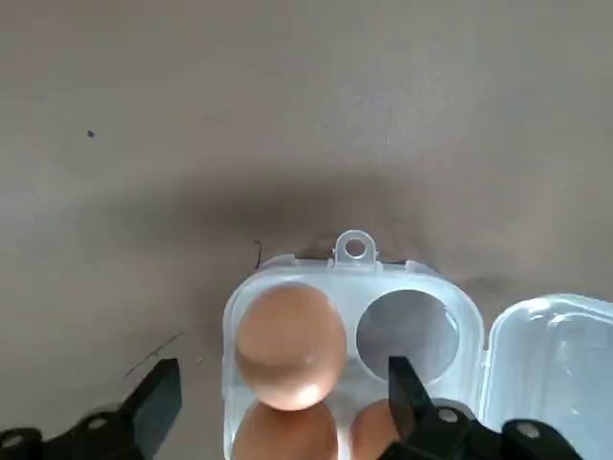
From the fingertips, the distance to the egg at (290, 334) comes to 0.03 metres.
